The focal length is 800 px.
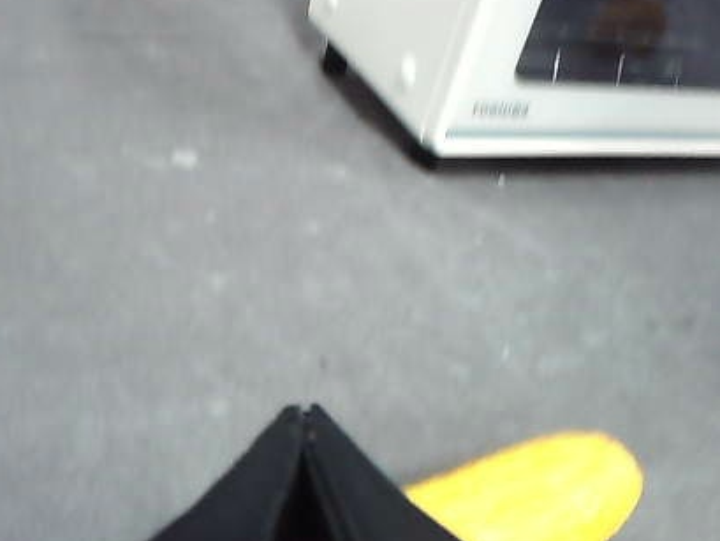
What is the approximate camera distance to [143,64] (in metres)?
0.54

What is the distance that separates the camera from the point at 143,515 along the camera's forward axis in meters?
0.26

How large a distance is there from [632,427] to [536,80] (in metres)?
0.21

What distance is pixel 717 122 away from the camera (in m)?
0.57

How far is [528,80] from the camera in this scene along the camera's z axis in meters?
0.47

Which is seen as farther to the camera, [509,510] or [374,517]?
[509,510]

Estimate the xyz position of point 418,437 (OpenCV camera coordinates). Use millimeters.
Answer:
(23, 67, 322)

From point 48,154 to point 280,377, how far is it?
0.19 m

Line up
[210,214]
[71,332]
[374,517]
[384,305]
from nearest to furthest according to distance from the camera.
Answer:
[374,517]
[71,332]
[384,305]
[210,214]

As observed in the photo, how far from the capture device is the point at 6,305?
1.047ft

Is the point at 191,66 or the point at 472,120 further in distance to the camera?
the point at 191,66

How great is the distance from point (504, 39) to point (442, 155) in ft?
0.33

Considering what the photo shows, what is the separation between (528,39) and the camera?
1.491 feet

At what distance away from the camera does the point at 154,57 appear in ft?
1.82

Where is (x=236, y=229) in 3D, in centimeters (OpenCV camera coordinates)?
(-6.3, -2.1, 40.6)

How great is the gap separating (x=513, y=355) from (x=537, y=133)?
0.18m

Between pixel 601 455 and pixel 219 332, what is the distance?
0.522ft

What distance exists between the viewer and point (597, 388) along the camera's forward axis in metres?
0.38

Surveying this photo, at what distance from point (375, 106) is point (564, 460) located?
35.7 centimetres

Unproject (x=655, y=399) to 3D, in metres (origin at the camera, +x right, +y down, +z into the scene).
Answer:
(0.136, 0.060, 0.383)

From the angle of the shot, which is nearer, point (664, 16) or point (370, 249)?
point (370, 249)

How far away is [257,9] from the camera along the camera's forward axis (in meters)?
0.68

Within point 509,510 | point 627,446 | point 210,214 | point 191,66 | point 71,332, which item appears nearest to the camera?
point 509,510
